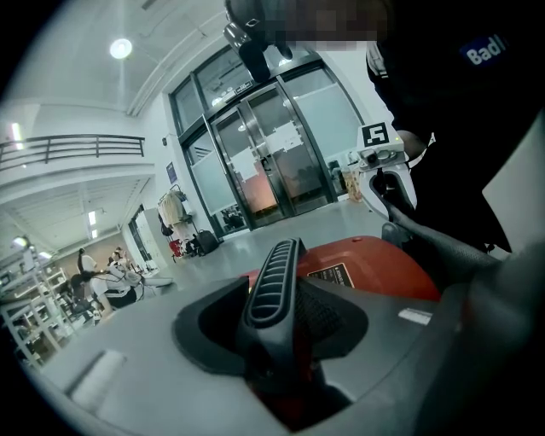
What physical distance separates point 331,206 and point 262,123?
1917mm

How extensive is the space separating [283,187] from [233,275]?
1683mm

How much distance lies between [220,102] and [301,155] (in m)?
2.039

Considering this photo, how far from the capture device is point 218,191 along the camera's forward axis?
2.705 m

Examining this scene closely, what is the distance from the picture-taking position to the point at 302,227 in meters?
1.652

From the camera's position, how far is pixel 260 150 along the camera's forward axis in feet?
7.147

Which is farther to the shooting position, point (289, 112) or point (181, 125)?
point (181, 125)

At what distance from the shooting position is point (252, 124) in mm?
2059

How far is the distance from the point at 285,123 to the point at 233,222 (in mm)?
2302

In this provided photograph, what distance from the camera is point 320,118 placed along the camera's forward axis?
177.4 centimetres

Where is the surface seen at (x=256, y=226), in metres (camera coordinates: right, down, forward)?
(-0.338, 0.179, 2.661)

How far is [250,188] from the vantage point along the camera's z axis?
2.461 metres

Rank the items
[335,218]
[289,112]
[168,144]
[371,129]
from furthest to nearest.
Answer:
1. [168,144]
2. [289,112]
3. [335,218]
4. [371,129]

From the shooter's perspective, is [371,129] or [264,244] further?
[264,244]

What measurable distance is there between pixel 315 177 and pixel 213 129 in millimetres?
2342

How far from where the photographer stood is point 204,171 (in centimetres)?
265.9

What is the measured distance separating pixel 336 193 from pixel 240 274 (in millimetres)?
1924

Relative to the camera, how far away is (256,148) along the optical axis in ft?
7.174

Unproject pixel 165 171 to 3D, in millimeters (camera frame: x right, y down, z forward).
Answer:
(-2659, -1158, 2546)

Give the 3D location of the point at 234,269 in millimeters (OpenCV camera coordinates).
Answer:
(-394, 531, 1252)

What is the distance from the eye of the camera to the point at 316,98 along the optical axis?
1.673 metres

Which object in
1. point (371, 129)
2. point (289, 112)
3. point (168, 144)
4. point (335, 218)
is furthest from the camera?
point (168, 144)

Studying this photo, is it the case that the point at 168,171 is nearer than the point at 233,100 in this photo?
No
